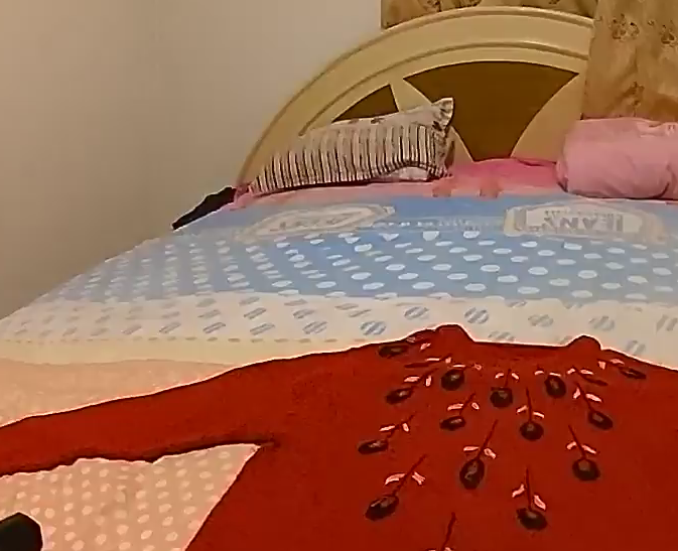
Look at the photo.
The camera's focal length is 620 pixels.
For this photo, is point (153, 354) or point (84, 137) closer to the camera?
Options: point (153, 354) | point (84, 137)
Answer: point (153, 354)
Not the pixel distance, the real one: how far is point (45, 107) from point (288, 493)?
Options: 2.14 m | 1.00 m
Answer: 2.14 m
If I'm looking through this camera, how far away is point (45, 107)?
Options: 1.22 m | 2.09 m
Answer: 2.09 m
